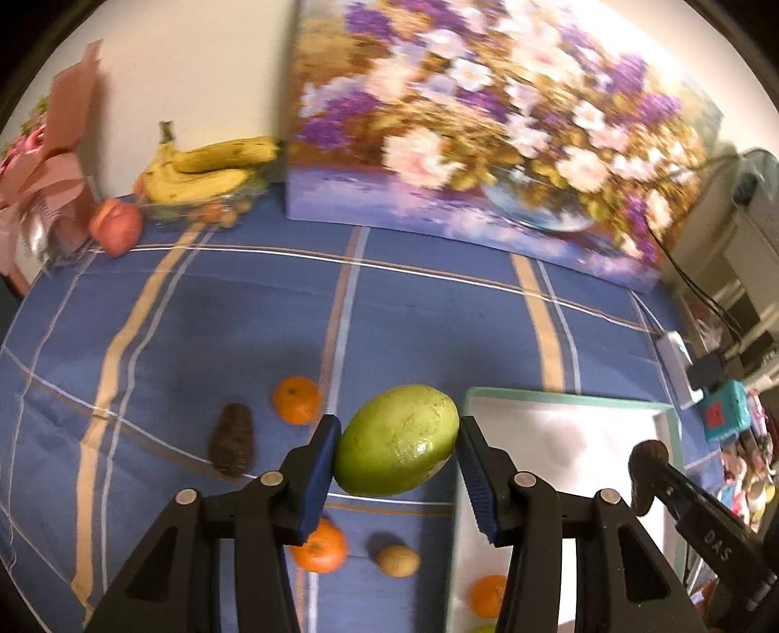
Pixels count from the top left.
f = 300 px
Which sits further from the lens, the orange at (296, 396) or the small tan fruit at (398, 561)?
the orange

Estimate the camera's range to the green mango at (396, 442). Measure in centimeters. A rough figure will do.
approx. 9 cm

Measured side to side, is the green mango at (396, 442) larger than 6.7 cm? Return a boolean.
false

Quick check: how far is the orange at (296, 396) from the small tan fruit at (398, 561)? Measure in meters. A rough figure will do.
approx. 0.14 m

